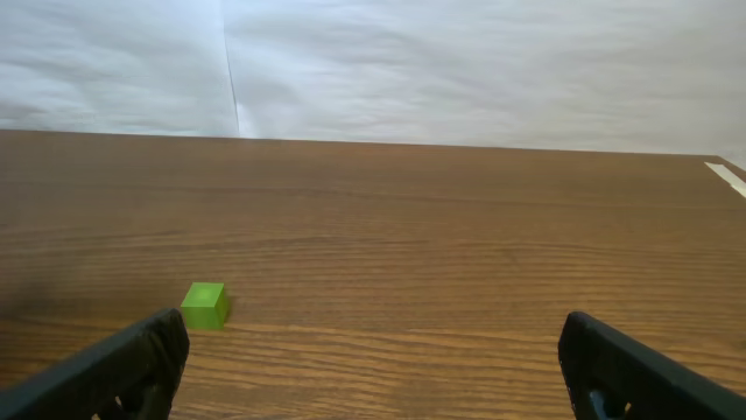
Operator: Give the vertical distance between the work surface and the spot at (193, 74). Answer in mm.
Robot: 101mm
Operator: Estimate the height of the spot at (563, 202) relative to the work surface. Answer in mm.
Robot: 0mm
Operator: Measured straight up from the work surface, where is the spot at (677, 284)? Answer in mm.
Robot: 0mm
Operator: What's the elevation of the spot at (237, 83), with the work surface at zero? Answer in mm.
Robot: 90mm
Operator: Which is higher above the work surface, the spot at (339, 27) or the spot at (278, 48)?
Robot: the spot at (339, 27)
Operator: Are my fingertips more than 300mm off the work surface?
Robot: no
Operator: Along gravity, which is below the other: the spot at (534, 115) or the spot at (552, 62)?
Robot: the spot at (534, 115)
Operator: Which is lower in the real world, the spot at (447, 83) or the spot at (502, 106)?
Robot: the spot at (502, 106)
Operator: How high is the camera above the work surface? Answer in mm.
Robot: 250mm
